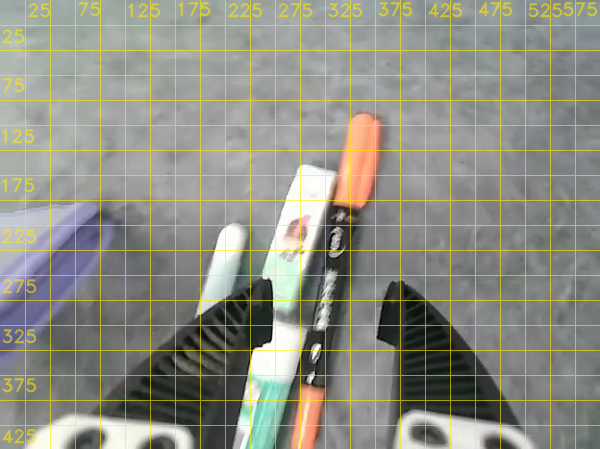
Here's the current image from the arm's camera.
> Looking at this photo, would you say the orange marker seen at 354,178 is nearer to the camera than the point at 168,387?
No
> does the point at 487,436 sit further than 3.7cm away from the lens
Yes
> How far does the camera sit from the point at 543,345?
16.3cm
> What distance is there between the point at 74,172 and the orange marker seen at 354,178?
15.3cm
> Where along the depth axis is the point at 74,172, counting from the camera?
22.9cm
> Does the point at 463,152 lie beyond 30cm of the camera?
No
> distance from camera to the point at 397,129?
18.6cm
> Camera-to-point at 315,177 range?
17.7cm
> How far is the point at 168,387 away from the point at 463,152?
14.6cm
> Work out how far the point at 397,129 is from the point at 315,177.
4.3cm
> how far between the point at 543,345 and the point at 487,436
11.0cm
